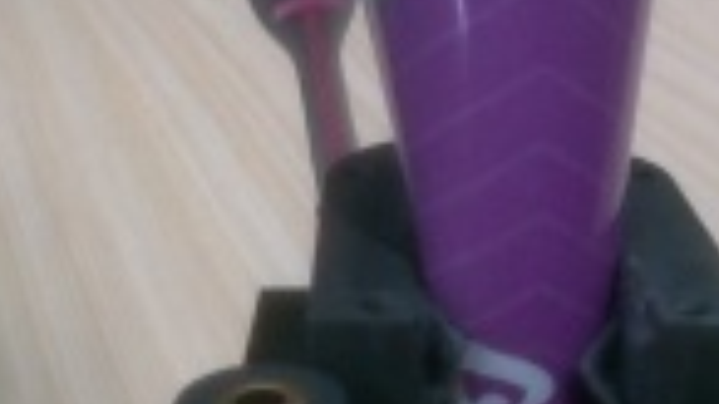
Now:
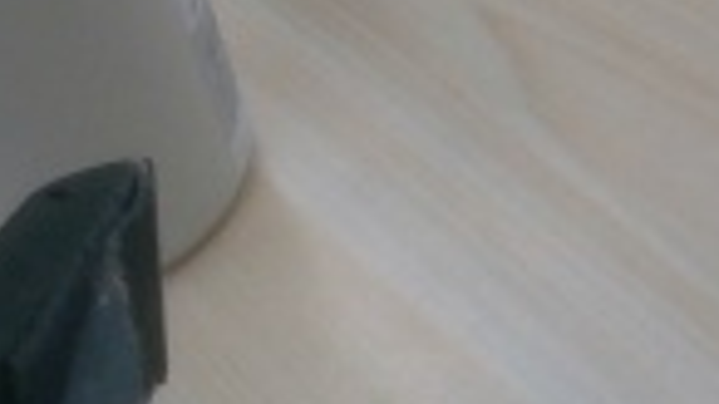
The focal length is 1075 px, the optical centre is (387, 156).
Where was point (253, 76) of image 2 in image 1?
out of view
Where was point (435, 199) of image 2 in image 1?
out of view
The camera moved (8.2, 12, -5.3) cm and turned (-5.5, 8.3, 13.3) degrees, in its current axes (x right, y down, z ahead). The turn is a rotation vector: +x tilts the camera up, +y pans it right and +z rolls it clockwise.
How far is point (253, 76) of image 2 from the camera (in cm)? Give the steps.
In image 1: out of view, so can't triangulate
Estimated depth: about 26.4 cm
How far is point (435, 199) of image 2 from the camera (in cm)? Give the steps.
In image 1: out of view, so can't triangulate
Estimated depth: about 23.0 cm
